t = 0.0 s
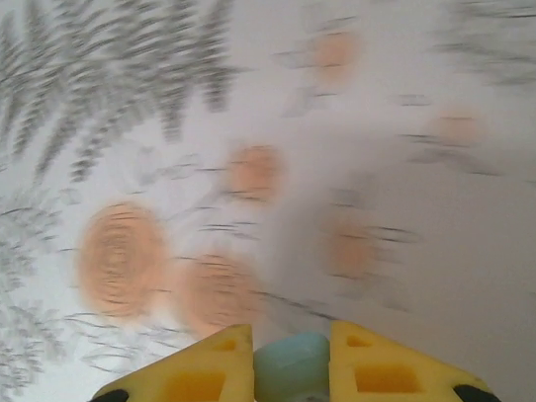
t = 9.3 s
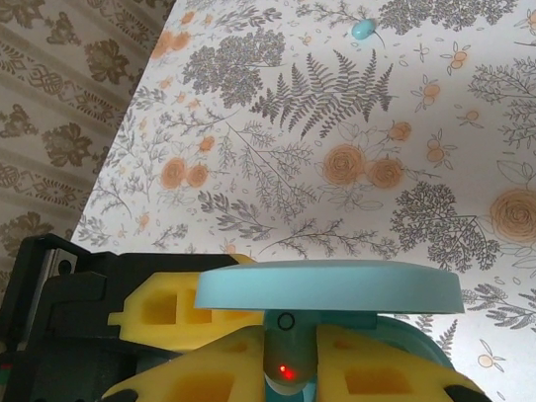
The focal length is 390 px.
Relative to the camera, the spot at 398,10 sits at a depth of 36.9 cm.
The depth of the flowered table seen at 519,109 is 28.5 cm.
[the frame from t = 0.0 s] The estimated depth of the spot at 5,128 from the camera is 17.4 cm.
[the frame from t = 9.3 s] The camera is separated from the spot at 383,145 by 33.5 cm.
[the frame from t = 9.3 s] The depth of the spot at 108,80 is 60.6 cm.
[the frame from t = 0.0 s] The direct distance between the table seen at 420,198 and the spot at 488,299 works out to 2.9 cm.
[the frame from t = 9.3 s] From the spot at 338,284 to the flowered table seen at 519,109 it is 29.5 cm.
